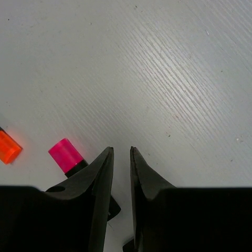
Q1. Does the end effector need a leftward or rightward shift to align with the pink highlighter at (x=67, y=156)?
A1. left

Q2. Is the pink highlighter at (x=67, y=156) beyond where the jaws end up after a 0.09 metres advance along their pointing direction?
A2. nope

